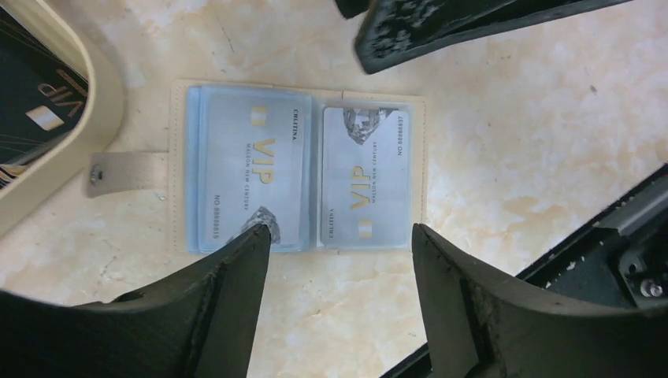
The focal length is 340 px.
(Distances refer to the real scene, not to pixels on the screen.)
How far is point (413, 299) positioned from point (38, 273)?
22.6 centimetres

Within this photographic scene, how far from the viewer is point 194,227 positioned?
19.4cm

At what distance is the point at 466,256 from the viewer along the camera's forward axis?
0.349 feet

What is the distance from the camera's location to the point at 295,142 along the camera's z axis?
0.669 ft

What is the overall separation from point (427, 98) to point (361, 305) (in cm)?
14.6

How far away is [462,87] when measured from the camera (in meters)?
0.23

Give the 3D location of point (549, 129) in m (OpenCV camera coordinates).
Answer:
(0.155, -0.044, 0.250)

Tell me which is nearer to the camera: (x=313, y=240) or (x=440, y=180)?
(x=313, y=240)

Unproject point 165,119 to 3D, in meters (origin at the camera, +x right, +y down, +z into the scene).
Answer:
(-0.102, -0.041, 0.198)

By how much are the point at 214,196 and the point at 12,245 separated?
0.11m

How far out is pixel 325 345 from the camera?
0.22 m

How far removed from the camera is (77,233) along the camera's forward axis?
0.626ft

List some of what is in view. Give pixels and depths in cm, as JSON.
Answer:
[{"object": "card holder", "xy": [298, 169], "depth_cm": 20.5}]

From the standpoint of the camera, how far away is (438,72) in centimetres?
23.1

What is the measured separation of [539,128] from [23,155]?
0.30 metres

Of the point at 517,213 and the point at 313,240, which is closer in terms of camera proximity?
the point at 313,240

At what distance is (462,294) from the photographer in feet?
0.29

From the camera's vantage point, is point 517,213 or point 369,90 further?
point 517,213
